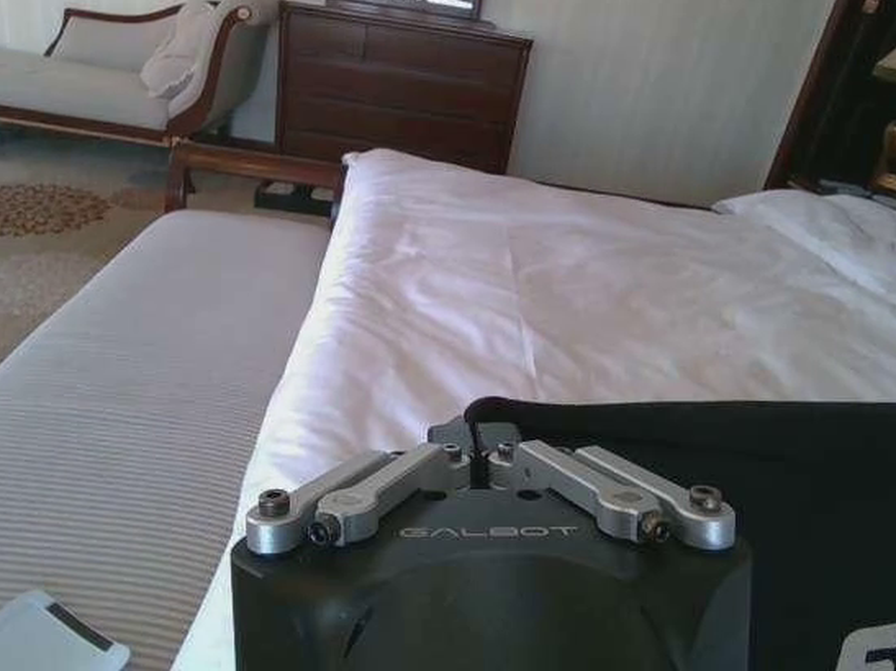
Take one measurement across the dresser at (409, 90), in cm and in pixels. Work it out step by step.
True size: about 113.1 cm
Edge pixels: (280, 76), (518, 102)
Size in pixels = sqrt((518 - 280)^2 + (102 - 76)^2) = 239 px
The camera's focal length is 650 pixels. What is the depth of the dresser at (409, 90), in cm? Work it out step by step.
Depth = focal length * true size / size in pixels = 650 * 113.1 / 239 = 307.6 cm
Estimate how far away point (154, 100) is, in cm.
288.3
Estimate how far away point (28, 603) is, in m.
0.648
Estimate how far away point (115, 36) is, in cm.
328.6
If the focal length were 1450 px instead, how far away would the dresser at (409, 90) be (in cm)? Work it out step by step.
Depth = focal length * true size / size in pixels = 1450 * 113.1 / 239 = 686.2 cm
